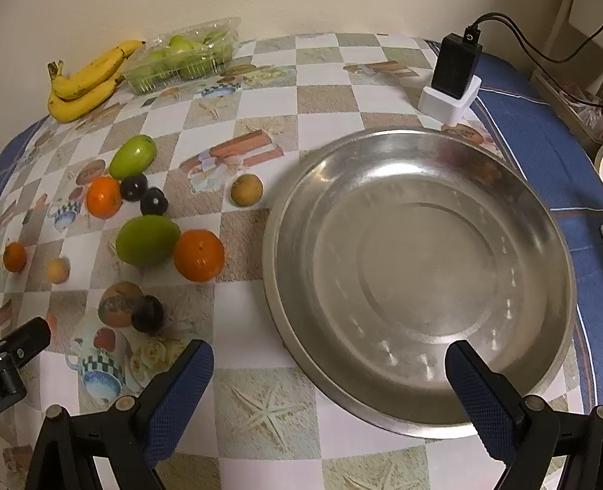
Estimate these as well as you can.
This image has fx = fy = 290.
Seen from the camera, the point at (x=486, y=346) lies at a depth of 16.1 cm.
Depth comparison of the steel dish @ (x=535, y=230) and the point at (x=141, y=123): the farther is the point at (x=141, y=123).
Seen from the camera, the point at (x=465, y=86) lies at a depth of 23.1 cm.
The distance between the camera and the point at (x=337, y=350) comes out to 16.7 cm.
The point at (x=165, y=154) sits 27.4 cm from the camera.
